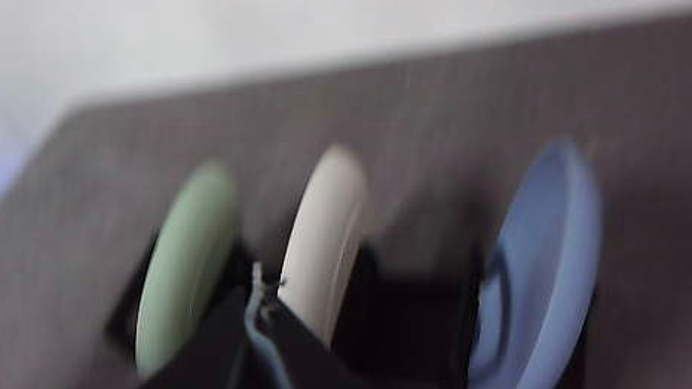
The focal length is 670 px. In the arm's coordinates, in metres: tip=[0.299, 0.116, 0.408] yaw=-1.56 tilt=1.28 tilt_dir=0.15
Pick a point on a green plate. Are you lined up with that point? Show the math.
Green plate: at (186, 265)
Where the gripper would land if it went straight down: below the picture
Error right in the picture ≈ -0.164 m
Error up in the picture ≈ 0.276 m
Picture right, in the arm's axes = (cos(yaw), sin(yaw)) = (cos(-1.56), sin(-1.56)) = (0.011, -1.000)
Picture up, in the arm's axes = (-sin(yaw), cos(yaw)) = (1.000, 0.011)
Move = error right × picture right + error up × picture up = -0.164 × (0.011, -1.000) + 0.276 × (1.000, 0.011) = (0.274, 0.167) m
New position = tip + move = (0.299, 0.116) + (0.274, 0.167) = (0.573, 0.283) m
Distance to move = √(0.274² + 0.167²) = 0.321 m
Lined up (within 0.02 m)? 0.321 ≥ 0.02, so no
